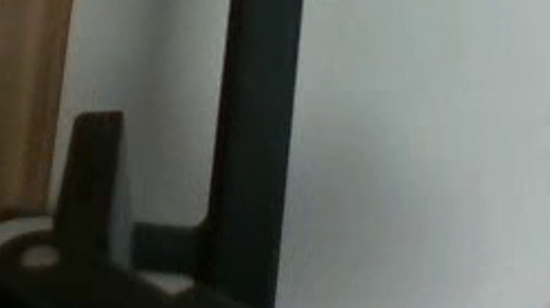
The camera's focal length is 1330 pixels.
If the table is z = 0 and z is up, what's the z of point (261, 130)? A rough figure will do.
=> 58 millimeters
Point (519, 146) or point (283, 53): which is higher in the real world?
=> Point (283, 53)
